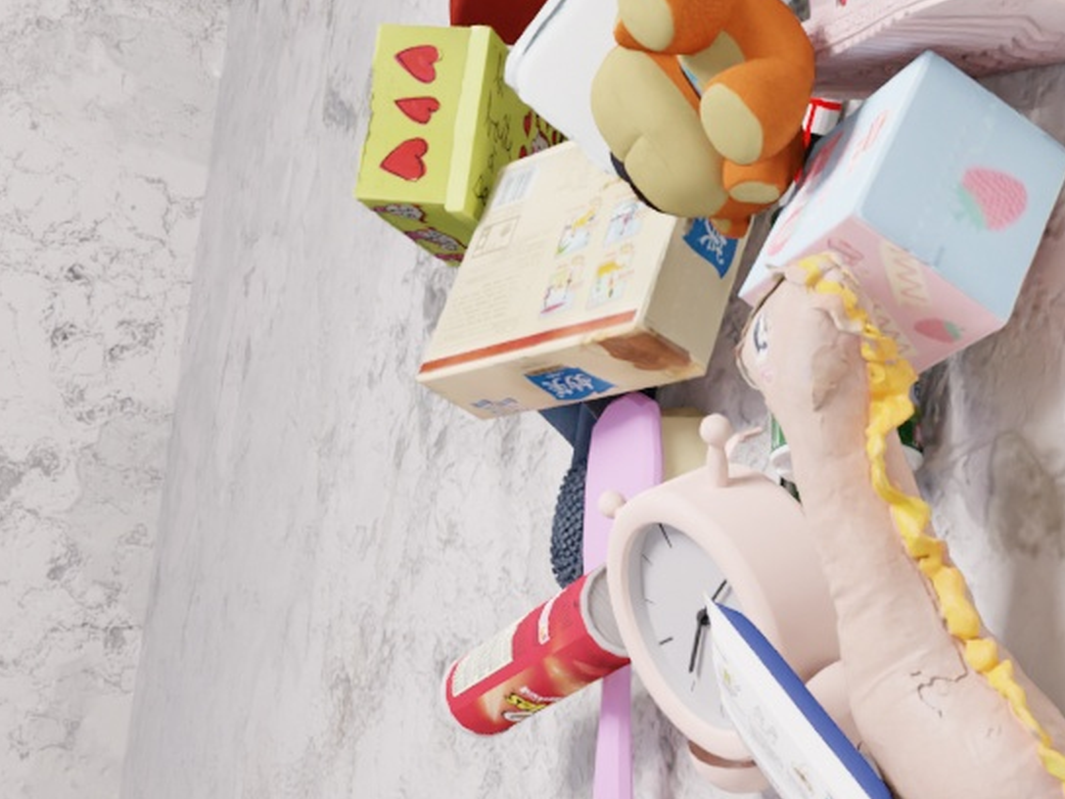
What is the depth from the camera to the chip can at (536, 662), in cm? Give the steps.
Edge pixels: (447, 709), (614, 616)
True size across the view ≈ 10.4 cm
Apparent size = √((614 - 447)² + (709 - 616)²) = 191 px
Focal length ≈ 1800 px
Distance from the camera = focal length · true size / apparent size = 1800 · 10.4 / 191 = 98.0 cm
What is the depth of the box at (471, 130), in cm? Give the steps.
Edge pixels: (454, 26), (454, 264)
True size across the view ≈ 15.7 cm
Apparent size = 264 - 26 = 238 px
Distance from the camera = focal length · true size / apparent size = 1800 · 15.7 / 238 = 118.7 cm
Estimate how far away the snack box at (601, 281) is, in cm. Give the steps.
Edge pixels: (581, 149), (466, 411)
True size across the view ≈ 16.0 cm
Apparent size = √((581 - 466)² + (411 - 149)²) = 286 px
Distance from the camera = focal length · true size / apparent size = 1800 · 16.0 / 286 = 100.7 cm
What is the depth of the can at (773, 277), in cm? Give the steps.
Edge pixels: (783, 206), (920, 468)
True size across the view ≈ 13.4 cm
Apparent size = √((920 - 783)² + (468 - 206)²) = 296 px
Distance from the camera = focal length · true size / apparent size = 1800 · 13.4 / 296 = 81.5 cm
